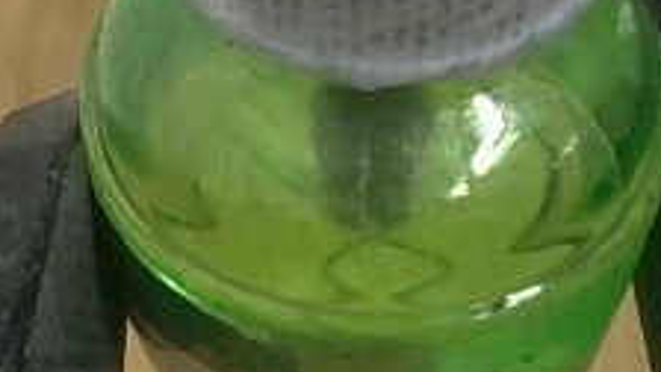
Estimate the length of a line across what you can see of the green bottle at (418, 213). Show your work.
True size: about 3.5 cm
Edge pixels: (97, 193), (648, 229)
Apparent size = sqrt((648 - 97)^2 + (229 - 193)^2) = 552 px
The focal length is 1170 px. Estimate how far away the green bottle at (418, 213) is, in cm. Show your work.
Depth = focal length * true size / apparent size = 1170 * 3.5 / 552 = 7.4 cm
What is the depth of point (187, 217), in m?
0.071
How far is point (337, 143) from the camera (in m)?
0.067
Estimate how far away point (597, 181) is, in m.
0.071
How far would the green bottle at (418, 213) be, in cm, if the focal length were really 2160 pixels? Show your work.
Depth = focal length * true size / apparent size = 2160 * 3.5 / 552 = 13.7 cm
